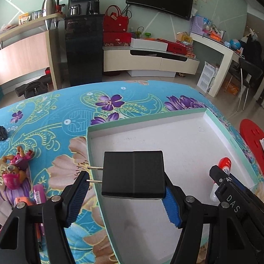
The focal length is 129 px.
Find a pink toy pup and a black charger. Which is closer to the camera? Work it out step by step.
Pink toy pup: pixel (15, 171), depth ≈ 15.2 cm
Black charger: pixel (133, 175), depth ≈ 9.6 cm
Depths: 9.6 < 15.2
Closer to the camera: black charger
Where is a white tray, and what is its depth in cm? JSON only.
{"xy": [193, 142], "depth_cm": 23.6}
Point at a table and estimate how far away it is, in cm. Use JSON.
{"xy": [46, 117], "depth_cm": 25.2}
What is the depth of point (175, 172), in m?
0.193
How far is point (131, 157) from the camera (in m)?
0.105
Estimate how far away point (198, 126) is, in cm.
26.7
